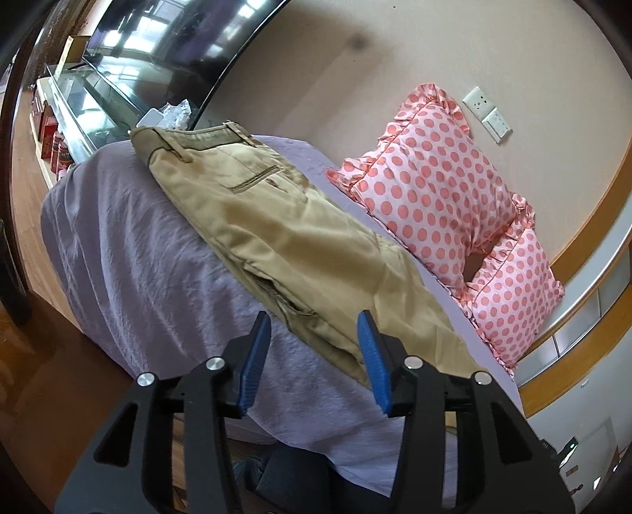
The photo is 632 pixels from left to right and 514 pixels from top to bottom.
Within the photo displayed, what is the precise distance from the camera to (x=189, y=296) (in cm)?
15.1

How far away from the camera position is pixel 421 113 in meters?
0.530

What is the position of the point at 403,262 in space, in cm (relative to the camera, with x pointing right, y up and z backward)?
(13.2, -0.6, -34.5)

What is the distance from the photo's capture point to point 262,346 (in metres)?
0.095

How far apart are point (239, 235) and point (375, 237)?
24.0 centimetres

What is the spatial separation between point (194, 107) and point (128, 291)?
653mm

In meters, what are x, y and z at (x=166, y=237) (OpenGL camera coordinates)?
(-0.101, 0.014, -0.142)

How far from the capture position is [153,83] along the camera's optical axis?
0.520 m

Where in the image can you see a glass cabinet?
(83, 103)

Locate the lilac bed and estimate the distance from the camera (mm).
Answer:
[130, 253], 142 mm

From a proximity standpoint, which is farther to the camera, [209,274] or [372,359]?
[209,274]

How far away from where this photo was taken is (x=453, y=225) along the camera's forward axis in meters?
0.546

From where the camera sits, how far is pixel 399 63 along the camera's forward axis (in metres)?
0.514

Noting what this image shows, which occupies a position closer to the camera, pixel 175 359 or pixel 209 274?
pixel 209 274

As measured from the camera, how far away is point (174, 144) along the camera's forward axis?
5.98 inches

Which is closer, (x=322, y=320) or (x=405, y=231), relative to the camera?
(x=322, y=320)

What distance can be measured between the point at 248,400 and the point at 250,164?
0.732 feet

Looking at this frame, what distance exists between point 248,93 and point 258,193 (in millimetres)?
697

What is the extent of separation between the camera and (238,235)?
13.6 cm
